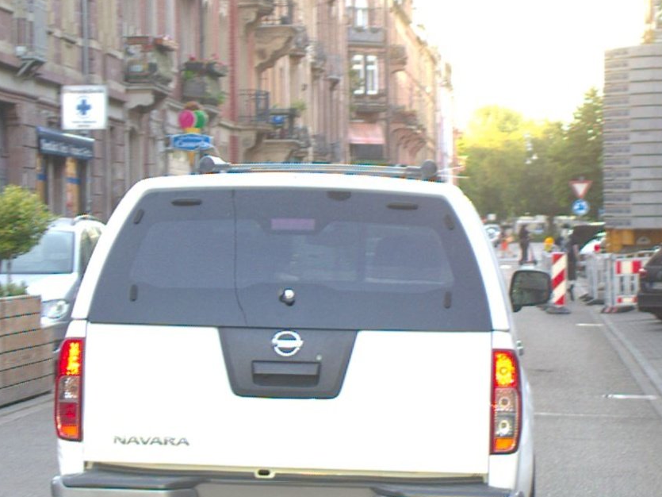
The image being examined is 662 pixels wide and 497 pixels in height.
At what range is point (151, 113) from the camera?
5759cm

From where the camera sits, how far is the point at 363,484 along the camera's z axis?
32.0ft

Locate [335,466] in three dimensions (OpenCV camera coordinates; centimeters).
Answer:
(2, 77, 972)

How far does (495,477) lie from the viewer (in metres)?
9.66

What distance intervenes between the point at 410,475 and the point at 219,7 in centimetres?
5996

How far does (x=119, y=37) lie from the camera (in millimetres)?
52456

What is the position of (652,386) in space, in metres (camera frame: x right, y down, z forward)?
(3.25, 1.38, 27.72)

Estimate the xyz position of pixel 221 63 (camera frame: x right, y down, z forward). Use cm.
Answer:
(-267, -448, 6621)

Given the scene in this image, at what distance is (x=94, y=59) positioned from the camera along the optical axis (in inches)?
1996

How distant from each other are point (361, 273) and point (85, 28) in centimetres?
3869

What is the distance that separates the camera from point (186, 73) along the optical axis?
191 ft

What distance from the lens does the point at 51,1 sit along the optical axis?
44821 millimetres

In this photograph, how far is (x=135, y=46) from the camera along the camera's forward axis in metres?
54.1

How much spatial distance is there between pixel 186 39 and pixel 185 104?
2224mm

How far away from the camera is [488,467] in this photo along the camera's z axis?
31.8ft
